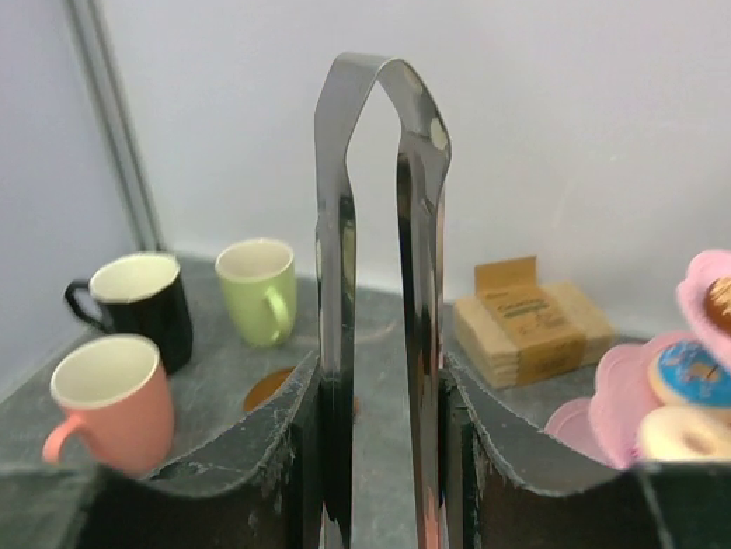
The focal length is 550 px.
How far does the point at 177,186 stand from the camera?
2.546 feet

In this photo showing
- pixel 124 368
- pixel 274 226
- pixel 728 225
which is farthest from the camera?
pixel 274 226

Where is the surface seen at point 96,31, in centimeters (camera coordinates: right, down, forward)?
(-31.6, -28.5, 67.0)

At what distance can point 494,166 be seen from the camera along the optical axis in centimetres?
61.4

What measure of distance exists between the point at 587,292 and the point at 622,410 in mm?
302

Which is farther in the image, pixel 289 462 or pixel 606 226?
pixel 606 226

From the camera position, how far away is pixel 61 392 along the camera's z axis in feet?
1.434

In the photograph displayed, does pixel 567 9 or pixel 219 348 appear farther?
pixel 219 348

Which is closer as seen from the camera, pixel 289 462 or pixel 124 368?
pixel 289 462

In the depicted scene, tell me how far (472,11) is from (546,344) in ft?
1.097

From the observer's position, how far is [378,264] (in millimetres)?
728

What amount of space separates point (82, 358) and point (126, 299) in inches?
2.76

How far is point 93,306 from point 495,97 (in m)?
0.565

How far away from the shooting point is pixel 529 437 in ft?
0.289

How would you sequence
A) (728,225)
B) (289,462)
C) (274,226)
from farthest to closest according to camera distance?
(274,226) → (728,225) → (289,462)

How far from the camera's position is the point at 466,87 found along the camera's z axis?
57.9cm

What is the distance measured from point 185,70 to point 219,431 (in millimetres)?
428

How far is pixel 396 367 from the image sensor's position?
0.592 m

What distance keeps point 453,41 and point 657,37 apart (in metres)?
0.189

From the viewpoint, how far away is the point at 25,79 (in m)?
0.623

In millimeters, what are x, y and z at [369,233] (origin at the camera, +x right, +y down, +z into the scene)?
(6, -51, 709)

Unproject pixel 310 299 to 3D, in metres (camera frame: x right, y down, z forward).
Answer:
(-0.069, 0.033, 0.700)

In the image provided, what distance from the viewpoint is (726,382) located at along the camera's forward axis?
0.364m
